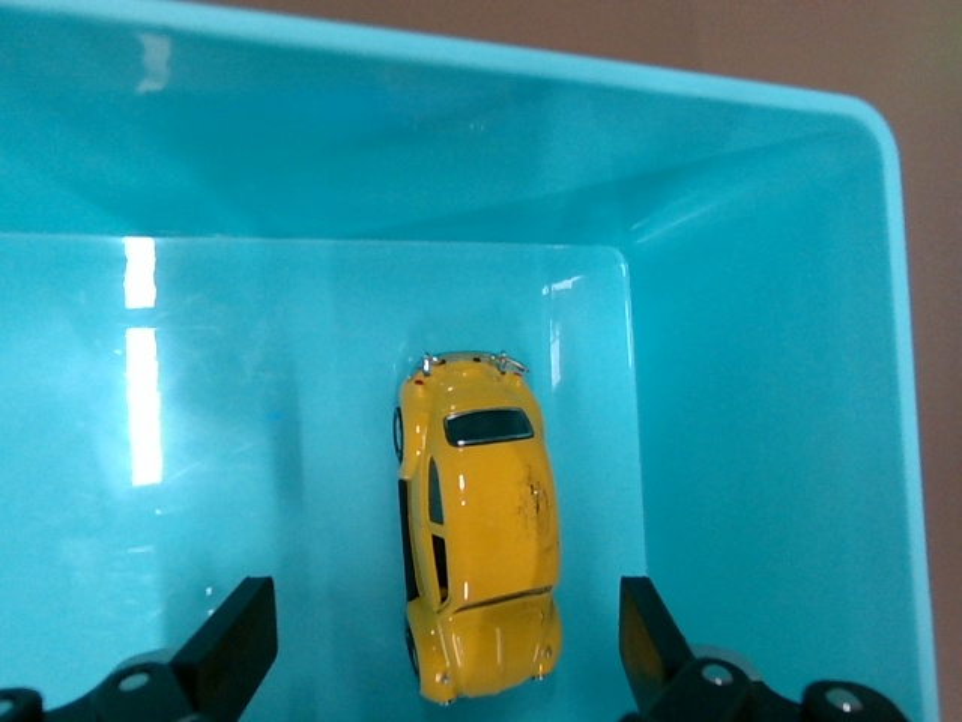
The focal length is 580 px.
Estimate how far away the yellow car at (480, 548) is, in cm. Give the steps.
Physical size ≈ 9.7 cm
Endpoints: (468, 352), (489, 693)
Size in pixels = √((489 − 468)² + (693 − 352)²) = 342 px
Depth = focal length × physical size ÷ size in pixels = 580 × 9.7 ÷ 342 = 16.5 cm
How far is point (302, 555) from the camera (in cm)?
17.9
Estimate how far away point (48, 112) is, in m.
0.105
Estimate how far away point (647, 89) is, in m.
0.110
